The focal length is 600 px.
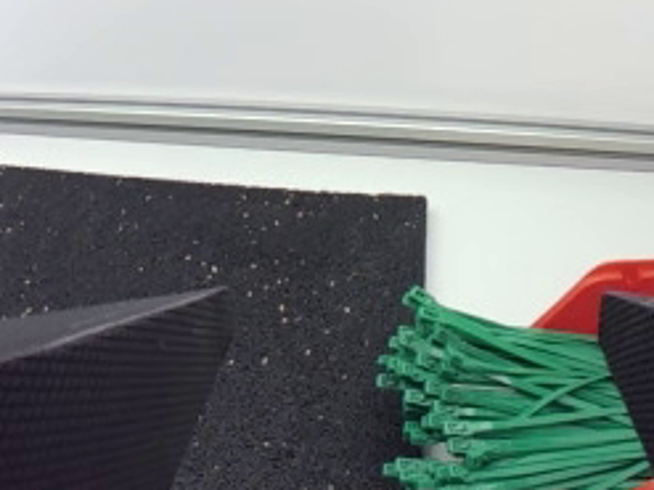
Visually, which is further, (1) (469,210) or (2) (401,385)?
(1) (469,210)

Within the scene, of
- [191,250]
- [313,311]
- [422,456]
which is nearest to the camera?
[422,456]

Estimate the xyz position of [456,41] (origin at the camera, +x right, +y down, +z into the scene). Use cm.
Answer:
(13.0, -20.7, 57.9)

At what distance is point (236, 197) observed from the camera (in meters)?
0.563

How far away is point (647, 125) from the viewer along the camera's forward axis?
1.973 feet

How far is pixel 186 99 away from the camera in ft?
2.167

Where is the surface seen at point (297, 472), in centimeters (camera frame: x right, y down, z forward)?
(-2.2, 14.4, 36.2)

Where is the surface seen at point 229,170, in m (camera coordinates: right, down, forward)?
(-0.102, -0.074, 0.616)

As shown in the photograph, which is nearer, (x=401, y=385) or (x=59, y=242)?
(x=401, y=385)

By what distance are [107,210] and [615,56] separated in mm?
541

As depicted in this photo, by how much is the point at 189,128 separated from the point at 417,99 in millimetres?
255

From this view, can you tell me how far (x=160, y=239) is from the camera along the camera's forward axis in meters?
0.524

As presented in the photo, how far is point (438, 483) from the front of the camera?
0.279 meters

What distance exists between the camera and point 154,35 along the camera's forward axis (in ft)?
2.046

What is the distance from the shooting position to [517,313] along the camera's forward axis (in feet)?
1.509

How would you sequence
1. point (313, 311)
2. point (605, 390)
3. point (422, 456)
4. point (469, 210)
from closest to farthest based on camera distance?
1. point (605, 390)
2. point (422, 456)
3. point (313, 311)
4. point (469, 210)

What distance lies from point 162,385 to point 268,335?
36.1 centimetres

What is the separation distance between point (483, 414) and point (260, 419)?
154 mm

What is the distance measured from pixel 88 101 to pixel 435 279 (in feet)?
1.513

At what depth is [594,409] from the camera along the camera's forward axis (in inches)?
11.91

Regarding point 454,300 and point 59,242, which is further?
point 59,242

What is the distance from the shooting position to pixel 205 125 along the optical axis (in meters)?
0.647

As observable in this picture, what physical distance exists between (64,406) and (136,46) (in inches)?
25.47
